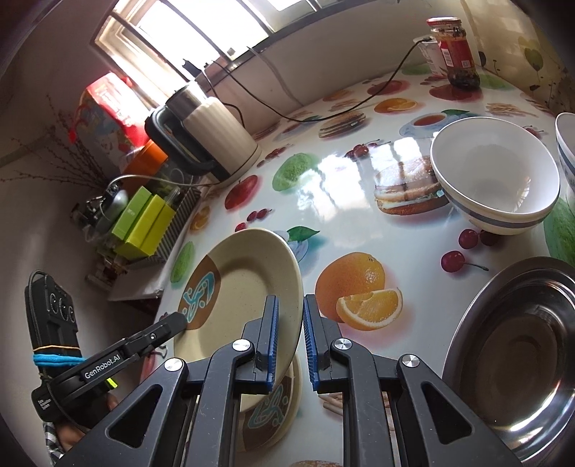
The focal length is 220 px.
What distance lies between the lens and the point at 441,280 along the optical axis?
13.7 cm

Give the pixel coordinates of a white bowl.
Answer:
[494, 176]

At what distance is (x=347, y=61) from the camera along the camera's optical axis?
1.296 ft

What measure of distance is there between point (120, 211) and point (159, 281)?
233 mm

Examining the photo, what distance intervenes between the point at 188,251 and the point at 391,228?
36.2 centimetres

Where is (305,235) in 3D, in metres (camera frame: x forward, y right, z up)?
(0.247, 0.021, 0.010)

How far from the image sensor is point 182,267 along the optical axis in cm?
38.8

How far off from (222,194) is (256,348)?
0.428 m

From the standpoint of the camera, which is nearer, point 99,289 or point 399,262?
point 399,262

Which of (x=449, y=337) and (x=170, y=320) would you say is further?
(x=170, y=320)

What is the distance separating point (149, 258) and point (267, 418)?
47.6 cm

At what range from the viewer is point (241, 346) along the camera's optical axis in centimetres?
7.5

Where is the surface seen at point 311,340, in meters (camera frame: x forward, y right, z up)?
(0.079, 0.009, -0.037)

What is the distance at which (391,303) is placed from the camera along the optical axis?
0.153 m

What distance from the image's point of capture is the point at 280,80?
1.528ft

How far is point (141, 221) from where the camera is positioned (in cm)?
45.5

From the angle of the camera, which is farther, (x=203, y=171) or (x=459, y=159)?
(x=203, y=171)

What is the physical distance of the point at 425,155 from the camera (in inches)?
8.04
